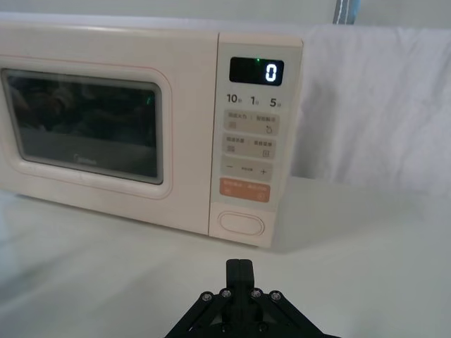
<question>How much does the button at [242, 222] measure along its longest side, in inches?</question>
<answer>2 in.</answer>
